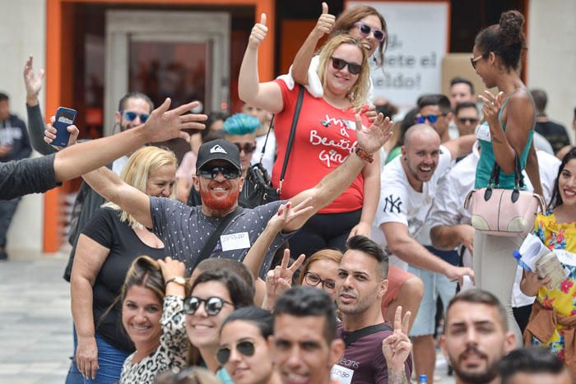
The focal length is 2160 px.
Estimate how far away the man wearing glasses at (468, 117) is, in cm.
1832.8
